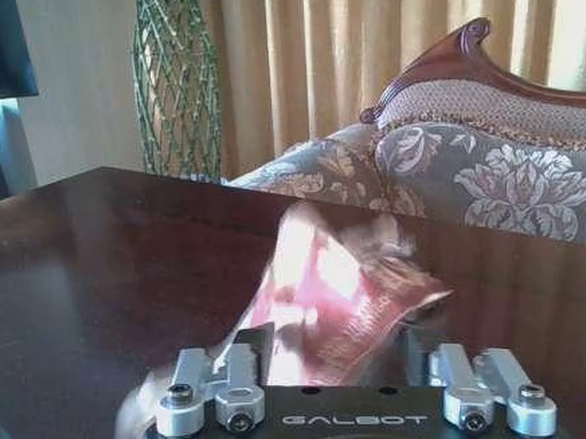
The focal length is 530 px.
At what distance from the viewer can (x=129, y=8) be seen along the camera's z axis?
262.2 cm

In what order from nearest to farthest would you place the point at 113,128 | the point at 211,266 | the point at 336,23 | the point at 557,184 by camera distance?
the point at 211,266 → the point at 557,184 → the point at 336,23 → the point at 113,128

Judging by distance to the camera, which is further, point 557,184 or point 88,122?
point 88,122

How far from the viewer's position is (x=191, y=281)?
334mm

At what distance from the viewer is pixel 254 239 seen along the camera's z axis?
387 millimetres

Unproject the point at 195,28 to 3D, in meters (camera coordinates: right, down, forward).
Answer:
(-0.335, -0.659, 1.824)

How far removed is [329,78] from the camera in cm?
230.7

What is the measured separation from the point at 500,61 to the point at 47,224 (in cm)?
183.3

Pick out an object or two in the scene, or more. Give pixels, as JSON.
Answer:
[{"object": "wrapper", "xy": [338, 289]}]

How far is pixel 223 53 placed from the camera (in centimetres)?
251.9

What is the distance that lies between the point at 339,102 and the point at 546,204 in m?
1.325

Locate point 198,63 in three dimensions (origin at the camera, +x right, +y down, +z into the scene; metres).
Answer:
(-0.331, -0.547, 1.855)

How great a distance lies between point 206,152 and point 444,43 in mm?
948

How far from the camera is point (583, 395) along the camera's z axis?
0.215 m

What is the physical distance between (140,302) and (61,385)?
74 mm

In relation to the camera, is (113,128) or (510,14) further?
(113,128)

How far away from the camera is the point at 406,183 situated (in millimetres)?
1307

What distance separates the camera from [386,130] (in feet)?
4.555
